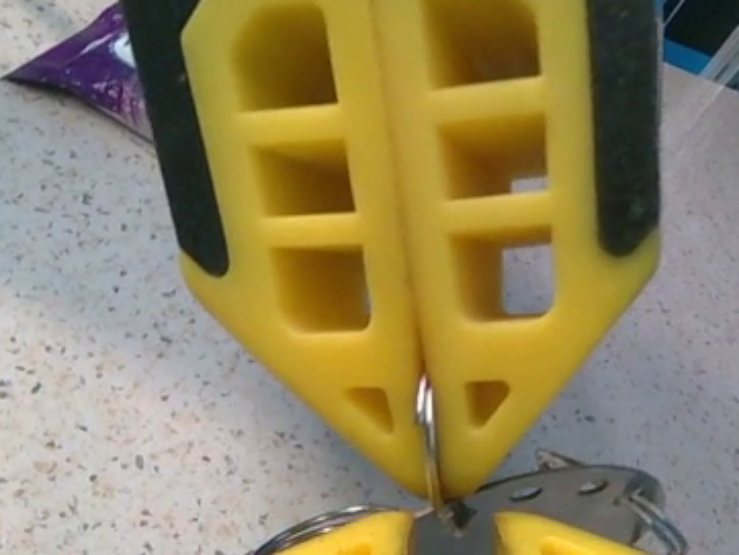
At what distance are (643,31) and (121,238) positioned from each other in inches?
10.40

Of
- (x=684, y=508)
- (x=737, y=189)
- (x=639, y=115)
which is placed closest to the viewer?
(x=639, y=115)

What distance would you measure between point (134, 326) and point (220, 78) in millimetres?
215

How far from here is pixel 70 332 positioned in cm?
26.9

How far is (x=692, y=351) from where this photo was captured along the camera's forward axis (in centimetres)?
40.9

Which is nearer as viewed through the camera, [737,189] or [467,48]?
[467,48]

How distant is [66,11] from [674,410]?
0.341 meters

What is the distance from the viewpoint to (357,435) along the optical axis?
90 mm

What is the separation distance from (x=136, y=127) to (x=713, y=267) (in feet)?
1.131

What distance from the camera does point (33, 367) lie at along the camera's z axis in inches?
10.06

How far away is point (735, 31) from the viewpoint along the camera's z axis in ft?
2.526

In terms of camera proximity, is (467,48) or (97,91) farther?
(97,91)

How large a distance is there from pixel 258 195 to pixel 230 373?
0.685 ft

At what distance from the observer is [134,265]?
298 millimetres

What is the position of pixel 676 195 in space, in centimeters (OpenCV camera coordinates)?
(20.9, -5.6, 52.7)

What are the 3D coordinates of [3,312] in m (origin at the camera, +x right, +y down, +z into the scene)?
(-0.115, 0.011, 0.264)

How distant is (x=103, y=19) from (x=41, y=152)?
0.314ft

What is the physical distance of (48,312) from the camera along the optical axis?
0.888 feet

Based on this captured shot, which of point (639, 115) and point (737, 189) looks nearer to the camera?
point (639, 115)

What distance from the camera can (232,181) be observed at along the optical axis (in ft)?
0.270

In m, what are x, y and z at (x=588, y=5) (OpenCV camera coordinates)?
(0.019, -0.023, 0.067)

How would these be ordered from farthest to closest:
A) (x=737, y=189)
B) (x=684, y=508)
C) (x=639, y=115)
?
1. (x=737, y=189)
2. (x=684, y=508)
3. (x=639, y=115)

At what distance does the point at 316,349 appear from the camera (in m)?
0.087
